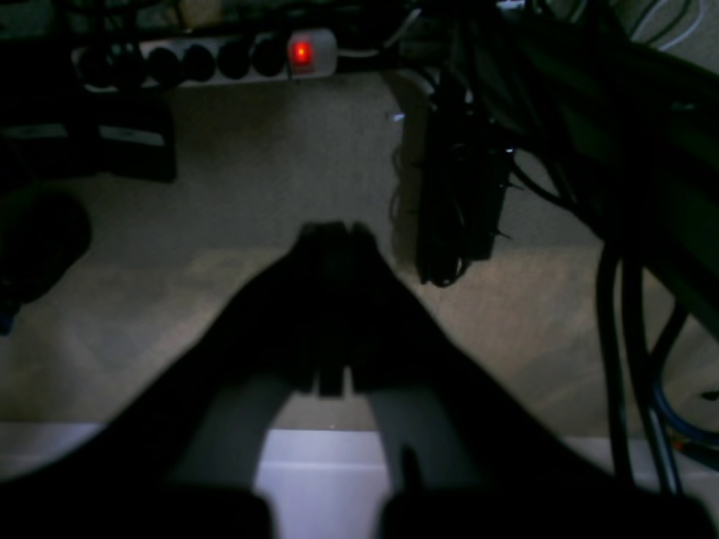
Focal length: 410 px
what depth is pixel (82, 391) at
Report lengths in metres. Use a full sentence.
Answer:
The camera sees pixel (82, 391) at a depth of 0.996 m.
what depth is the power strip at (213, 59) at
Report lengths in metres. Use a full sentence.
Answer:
The camera sees the power strip at (213, 59) at a depth of 0.463 m.
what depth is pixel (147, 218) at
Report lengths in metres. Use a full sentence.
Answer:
The camera sees pixel (147, 218) at a depth of 0.703 m.
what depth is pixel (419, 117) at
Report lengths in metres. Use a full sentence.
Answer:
The camera sees pixel (419, 117) at a depth of 0.607 m.
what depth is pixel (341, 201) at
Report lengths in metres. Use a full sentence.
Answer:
The camera sees pixel (341, 201) at a depth of 0.691 m.
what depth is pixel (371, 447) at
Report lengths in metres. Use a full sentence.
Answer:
The camera sees pixel (371, 447) at a depth of 1.068 m.
